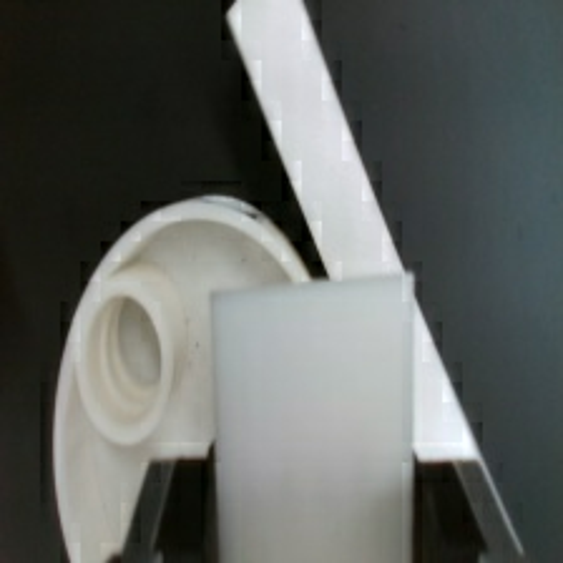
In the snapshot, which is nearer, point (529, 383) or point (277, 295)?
point (277, 295)

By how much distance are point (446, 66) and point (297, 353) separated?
108 millimetres

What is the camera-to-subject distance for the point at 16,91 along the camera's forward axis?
0.528 feet

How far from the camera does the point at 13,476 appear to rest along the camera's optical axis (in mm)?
173

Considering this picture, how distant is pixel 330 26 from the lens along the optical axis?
0.15m

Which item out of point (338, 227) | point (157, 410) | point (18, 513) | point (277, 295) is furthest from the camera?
point (18, 513)

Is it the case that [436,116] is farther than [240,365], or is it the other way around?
[436,116]

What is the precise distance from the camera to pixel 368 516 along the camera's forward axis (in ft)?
0.27

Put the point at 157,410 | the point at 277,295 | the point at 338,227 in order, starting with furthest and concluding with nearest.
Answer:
the point at 157,410
the point at 338,227
the point at 277,295

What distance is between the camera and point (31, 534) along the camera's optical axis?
175 mm

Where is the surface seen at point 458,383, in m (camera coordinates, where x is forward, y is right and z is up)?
(0.162, 0.070, -0.024)

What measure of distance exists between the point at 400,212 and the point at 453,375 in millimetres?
43

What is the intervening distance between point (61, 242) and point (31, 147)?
2.5 cm

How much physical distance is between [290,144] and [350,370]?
0.06 m

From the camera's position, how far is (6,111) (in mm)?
162

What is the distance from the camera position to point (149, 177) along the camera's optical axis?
0.16 meters

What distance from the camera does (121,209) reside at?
163 millimetres

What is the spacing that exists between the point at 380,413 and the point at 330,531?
17 millimetres

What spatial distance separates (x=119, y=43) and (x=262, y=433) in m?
0.12

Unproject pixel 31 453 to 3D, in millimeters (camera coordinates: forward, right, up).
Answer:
(172, -110, -43)

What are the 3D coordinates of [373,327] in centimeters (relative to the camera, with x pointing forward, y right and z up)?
(8.0, 1.8, -0.6)

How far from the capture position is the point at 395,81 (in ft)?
0.51

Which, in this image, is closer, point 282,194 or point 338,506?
point 338,506
